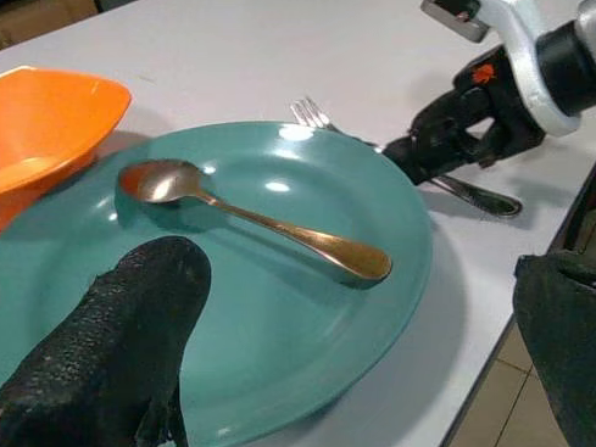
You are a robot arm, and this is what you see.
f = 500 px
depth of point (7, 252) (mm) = 260
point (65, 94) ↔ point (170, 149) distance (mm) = 121
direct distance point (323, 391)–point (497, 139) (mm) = 171
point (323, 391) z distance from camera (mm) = 182
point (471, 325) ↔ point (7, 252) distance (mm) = 236
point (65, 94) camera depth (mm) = 382
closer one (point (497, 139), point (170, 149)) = point (497, 139)
